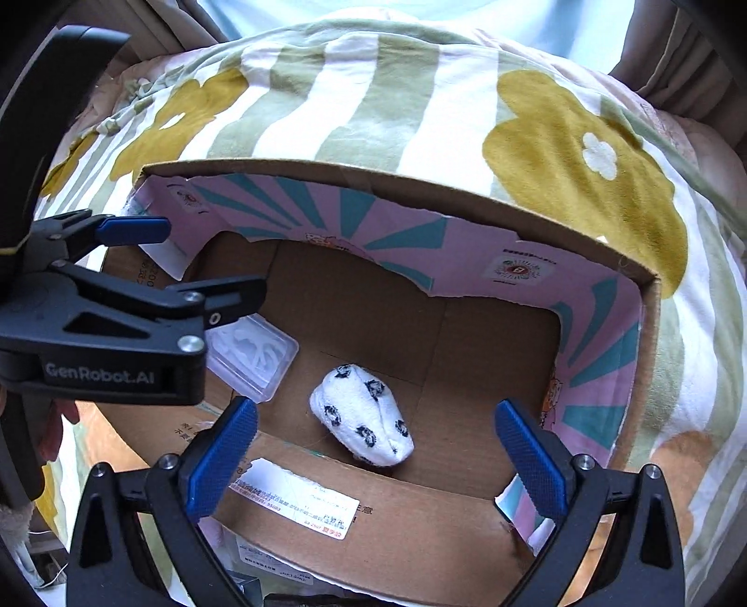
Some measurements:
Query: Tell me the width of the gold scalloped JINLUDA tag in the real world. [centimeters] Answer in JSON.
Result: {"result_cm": null}
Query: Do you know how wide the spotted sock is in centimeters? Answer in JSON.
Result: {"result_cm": 4.4}
